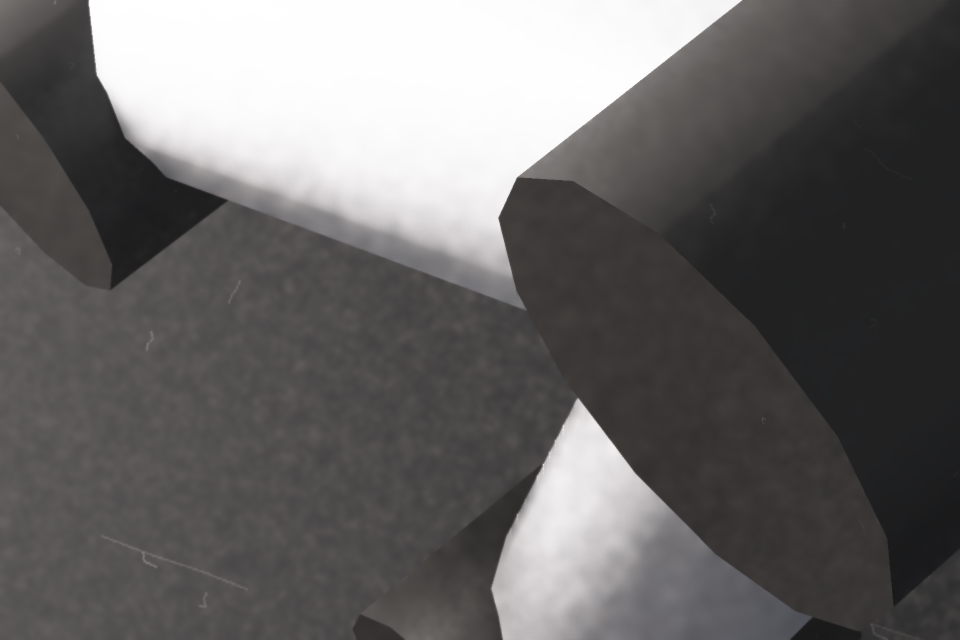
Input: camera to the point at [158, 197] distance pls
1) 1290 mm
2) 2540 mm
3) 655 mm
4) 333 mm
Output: 3
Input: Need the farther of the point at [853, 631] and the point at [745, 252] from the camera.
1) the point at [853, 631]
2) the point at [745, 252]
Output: 1
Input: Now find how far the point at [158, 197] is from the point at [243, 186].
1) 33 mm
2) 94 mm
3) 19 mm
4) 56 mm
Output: 4
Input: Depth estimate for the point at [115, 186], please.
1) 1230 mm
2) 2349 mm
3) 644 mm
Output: 3
